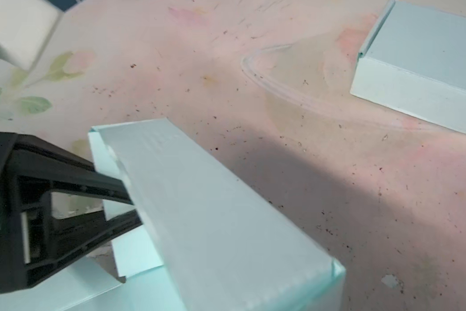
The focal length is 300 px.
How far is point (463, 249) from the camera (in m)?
0.259
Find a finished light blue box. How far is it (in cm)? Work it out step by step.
Location: (443, 68)
Edge pixels: (428, 121), (458, 15)
Size in the image = √((458 - 428)² + (121 - 15)²) = 110 px
Physical size ≈ 11.7 cm
Depth = focal length · physical size / size in the image = 300 · 11.7 / 110 = 31.9 cm
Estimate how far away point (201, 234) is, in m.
0.087
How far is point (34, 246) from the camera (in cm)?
15.5
